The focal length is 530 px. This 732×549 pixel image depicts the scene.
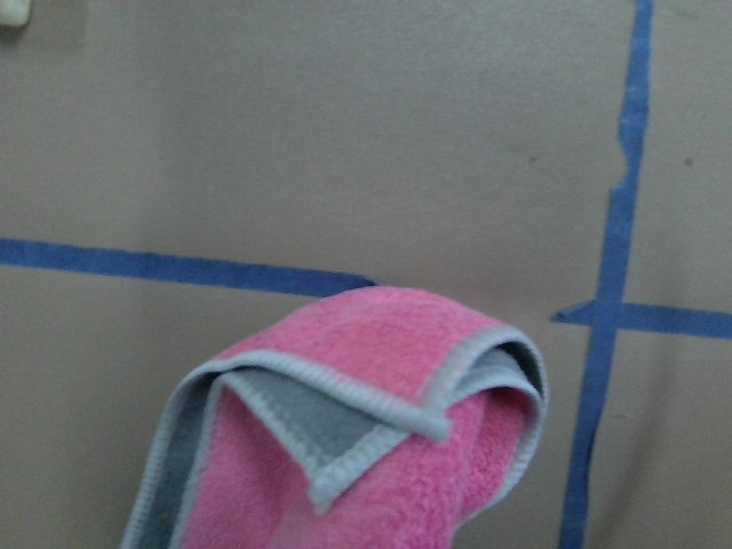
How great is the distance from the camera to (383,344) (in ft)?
0.46

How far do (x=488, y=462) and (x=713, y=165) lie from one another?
13.3 centimetres

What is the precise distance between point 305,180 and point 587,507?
161mm

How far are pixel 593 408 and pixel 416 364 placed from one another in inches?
3.92

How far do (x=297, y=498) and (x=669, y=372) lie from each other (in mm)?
145

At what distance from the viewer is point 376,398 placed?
124 mm

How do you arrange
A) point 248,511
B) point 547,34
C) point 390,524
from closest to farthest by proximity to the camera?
point 390,524, point 248,511, point 547,34

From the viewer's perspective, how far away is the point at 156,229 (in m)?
0.19

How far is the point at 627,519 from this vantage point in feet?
0.66

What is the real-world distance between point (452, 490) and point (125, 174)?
5.93 inches

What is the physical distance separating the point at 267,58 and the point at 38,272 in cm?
11.3

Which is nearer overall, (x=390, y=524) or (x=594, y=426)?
(x=390, y=524)

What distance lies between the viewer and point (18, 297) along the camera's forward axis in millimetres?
192

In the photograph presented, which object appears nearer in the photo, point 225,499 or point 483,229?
point 225,499

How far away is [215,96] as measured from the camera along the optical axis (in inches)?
7.27

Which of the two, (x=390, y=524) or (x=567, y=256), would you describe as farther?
(x=567, y=256)

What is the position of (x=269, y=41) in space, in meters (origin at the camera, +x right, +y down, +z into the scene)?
(-0.034, -0.080, 0.183)

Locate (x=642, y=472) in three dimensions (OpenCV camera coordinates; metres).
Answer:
(0.103, 0.075, 0.198)

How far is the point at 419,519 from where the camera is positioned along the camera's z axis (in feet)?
0.37

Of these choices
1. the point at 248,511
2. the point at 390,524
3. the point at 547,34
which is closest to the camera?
the point at 390,524

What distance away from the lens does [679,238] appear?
0.620 feet

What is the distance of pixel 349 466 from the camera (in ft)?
0.38

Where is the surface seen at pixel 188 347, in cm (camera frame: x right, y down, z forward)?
(-6.6, 2.7, 19.4)
